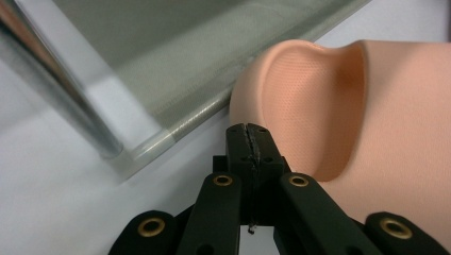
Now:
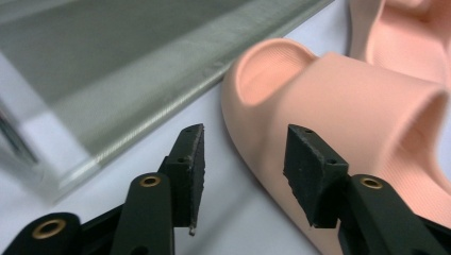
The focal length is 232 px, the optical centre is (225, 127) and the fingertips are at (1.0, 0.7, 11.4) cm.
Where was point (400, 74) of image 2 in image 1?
out of view
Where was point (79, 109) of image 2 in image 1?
[145, 75]
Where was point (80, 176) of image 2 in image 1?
[155, 149]
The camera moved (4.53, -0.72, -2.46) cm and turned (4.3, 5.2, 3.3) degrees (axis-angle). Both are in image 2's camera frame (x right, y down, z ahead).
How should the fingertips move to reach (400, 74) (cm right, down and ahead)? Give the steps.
Match in image 1: out of view, so can't triangulate
Depth by eye ~ 12.8 cm
Right of the camera ~ 9.8 cm
Down from the camera ~ -3.0 cm
From the fingertips = (right, down, depth) - fingertips = (9.8, -3.0, 12.8) - (1.0, 0.7, 11.4) = (8.8, -3.7, 1.4) cm
If I closed now, would that point be between the fingertips? no
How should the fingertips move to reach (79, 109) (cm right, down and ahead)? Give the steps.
Match in image 1: (145, 75)
Lens distortion: small
Without the rotation = (145, 75) rotated by (-4.3, -5.2, -3.3) degrees = (119, 97)
Shift in x = 119 - 79 = 40 px
Pixels from centre = 119 - 225 = -106 px
Depth = (focal length * move right - pixels from centre * move ahead) / shift = (232 * 4.53 - (-106) * (-2.46)) / 40 = (1050.96 - 260.76) / 40 = 790.2 / 40 = 19.8 cm
Right of the camera ~ -12.7 cm
Down from the camera ~ -1.5 cm
From the fingertips = (right, down, depth) - fingertips = (-12.7, -1.5, 19.8) - (1.0, 0.7, 11.4) = (-13.7, -2.2, 8.4) cm
If I closed now, would that point be between the fingertips? no
